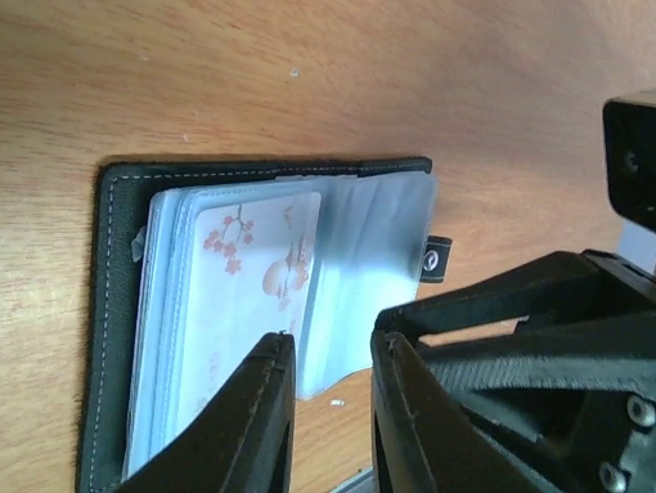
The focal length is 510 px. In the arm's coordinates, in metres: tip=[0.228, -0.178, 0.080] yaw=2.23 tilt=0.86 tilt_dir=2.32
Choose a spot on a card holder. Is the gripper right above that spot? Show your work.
Card holder: at (126, 186)
Going straight down, the gripper lands at: (159, 250)
Offset right in the image ~ -0.002 m
Offset up in the image ~ 0.017 m
Image right, in the arm's axes = (cos(yaw), sin(yaw)) = (cos(2.23), sin(2.23)) = (-0.612, 0.790)
Image up, in the arm's axes = (-sin(yaw), cos(yaw)) = (-0.790, -0.612)
Move = offset right * image right + offset up * image up = -0.002 * (-0.612, 0.790) + 0.017 * (-0.790, -0.612) = (-0.012, -0.012) m
Target = tip + move = (0.228, -0.178) + (-0.012, -0.012) = (0.216, -0.190) m
Distance to move = sqrt((-0.012)**2 + (-0.012)**2) = 0.017 m
Lined up (within 0.02 m)? 0.017 < 0.02, so yes
